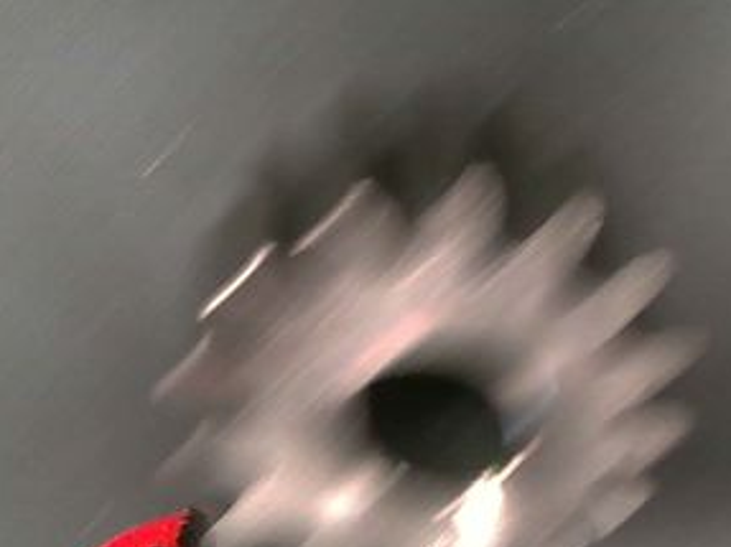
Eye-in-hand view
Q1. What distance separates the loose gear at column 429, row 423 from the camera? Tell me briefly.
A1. It's about 3.4 inches away.

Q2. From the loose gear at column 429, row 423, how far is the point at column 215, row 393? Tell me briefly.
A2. I'd say 0.7 inches.

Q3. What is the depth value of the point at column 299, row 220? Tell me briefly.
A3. Roughly 3.8 inches.

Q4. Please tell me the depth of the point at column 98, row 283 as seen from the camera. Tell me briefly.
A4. Depth: 3.9 inches.

